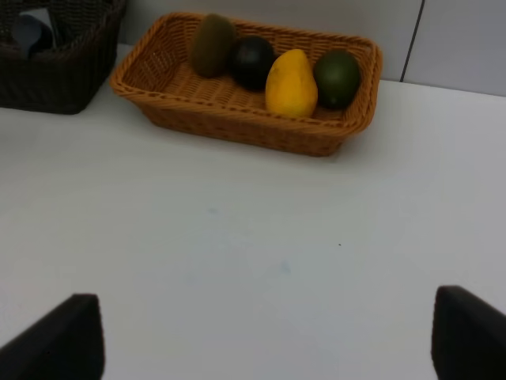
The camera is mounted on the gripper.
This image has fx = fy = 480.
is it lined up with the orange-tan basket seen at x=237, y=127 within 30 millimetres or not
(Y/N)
N
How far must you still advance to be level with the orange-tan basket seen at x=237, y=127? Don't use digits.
Four hundred thirty-eight millimetres
